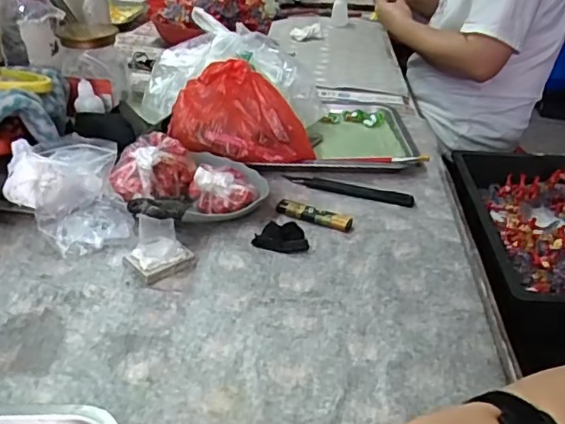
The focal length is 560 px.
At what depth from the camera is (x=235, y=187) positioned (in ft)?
1.832

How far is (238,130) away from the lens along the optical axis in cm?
62.7

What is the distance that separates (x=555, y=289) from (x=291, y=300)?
0.429m

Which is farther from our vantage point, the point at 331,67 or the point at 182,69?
the point at 331,67

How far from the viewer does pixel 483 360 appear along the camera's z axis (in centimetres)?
41.3

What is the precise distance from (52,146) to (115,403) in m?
0.275

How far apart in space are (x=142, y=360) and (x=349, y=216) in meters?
0.253

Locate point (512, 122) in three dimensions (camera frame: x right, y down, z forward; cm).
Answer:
(49.3, -19.2, 117.1)

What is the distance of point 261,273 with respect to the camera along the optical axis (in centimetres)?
49.8

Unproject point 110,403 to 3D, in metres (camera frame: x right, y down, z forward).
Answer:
(-0.113, 0.126, 0.373)

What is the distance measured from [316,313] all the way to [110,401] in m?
0.167

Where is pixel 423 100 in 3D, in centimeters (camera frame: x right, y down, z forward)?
(31.3, -24.8, 122.4)

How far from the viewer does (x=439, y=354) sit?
413mm

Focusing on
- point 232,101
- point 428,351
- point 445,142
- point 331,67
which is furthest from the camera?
point 445,142

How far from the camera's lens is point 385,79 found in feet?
3.211

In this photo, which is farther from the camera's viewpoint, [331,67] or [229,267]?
[331,67]

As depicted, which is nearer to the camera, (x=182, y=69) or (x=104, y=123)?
(x=104, y=123)

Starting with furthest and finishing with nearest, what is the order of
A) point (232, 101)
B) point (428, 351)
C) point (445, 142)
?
1. point (445, 142)
2. point (232, 101)
3. point (428, 351)

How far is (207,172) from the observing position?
1.835 feet

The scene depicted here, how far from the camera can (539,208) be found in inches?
38.39

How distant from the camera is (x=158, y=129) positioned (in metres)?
0.605

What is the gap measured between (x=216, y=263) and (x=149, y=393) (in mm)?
151

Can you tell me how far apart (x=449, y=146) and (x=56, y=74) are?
805mm
